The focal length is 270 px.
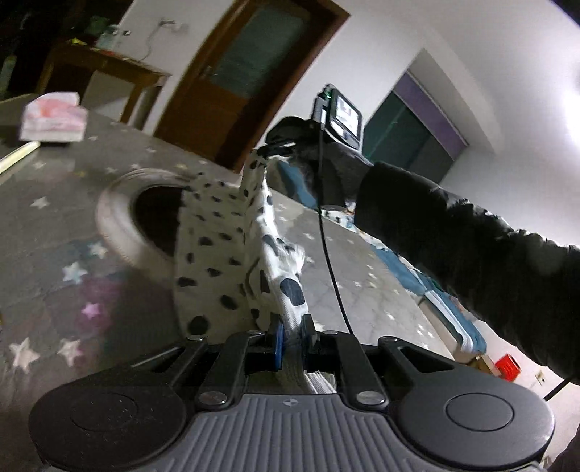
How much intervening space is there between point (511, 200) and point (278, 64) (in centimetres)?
319.7

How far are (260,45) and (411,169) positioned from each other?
2.654 meters

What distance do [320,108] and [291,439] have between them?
373 millimetres

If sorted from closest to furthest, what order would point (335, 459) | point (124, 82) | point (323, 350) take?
point (335, 459)
point (323, 350)
point (124, 82)

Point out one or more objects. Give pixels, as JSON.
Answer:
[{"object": "grey star-patterned table", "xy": [54, 225]}]

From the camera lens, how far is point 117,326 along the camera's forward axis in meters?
0.179

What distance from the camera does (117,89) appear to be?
1541 millimetres

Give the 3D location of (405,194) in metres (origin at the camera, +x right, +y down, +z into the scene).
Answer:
(0.133, -0.072, 0.292)

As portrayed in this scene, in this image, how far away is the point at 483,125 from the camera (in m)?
2.609

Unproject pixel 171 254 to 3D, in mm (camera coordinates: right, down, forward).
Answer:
(-143, -2, 297)

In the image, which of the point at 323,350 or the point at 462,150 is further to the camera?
the point at 462,150

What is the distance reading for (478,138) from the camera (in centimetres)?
294.5

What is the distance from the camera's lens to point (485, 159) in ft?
9.893

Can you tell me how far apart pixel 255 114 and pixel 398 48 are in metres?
1.569

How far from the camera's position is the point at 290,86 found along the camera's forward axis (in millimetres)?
1946

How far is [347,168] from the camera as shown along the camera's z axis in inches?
13.24

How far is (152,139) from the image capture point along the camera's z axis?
0.552 meters

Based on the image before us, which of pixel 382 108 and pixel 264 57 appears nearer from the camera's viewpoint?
pixel 264 57
